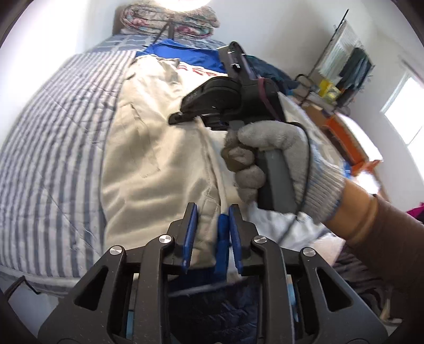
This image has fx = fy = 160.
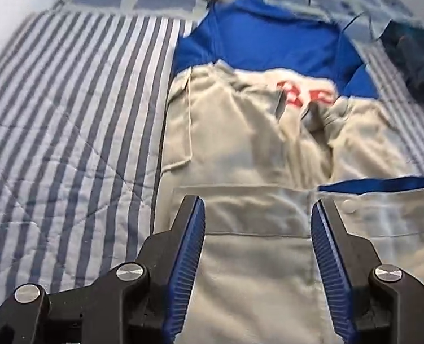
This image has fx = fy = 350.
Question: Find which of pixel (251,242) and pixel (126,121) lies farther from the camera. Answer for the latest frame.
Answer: Between pixel (251,242) and pixel (126,121), the greater distance from the camera belongs to pixel (126,121).

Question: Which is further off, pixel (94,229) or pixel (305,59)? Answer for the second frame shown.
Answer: As for pixel (94,229) and pixel (305,59), the farther away is pixel (305,59).

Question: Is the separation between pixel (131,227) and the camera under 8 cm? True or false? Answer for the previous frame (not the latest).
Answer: false

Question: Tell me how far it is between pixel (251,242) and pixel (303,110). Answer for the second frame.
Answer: In the real scene, pixel (251,242) and pixel (303,110) are separated by 19.7 cm, point to point.

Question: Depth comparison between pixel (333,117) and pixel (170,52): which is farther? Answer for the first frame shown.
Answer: Ranking pixel (333,117) and pixel (170,52) by depth, the farther comes out as pixel (333,117).

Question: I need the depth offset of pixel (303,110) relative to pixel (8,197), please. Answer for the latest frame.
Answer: The extra depth of pixel (303,110) over pixel (8,197) is 10.1 cm.

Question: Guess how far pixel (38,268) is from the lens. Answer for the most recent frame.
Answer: Measured from the camera, pixel (38,268) is 28.3 cm away.

